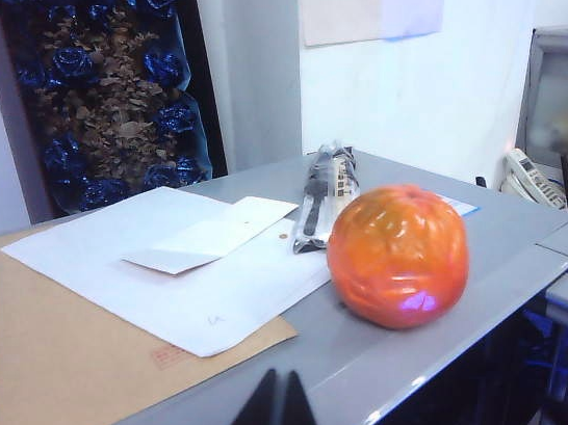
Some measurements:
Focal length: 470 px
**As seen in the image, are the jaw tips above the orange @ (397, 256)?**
No

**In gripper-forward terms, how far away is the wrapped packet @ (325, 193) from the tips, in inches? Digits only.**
12.0

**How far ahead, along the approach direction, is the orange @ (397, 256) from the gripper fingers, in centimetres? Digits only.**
12.2

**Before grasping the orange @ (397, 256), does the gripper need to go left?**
No

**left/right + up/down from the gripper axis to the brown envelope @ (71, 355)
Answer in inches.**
4.8 to the left; 4.3 down

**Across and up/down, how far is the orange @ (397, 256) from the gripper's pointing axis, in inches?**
1.7 to the right; 2.4 down

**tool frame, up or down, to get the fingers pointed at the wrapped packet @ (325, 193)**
down

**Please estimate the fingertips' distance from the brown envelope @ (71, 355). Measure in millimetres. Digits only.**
193

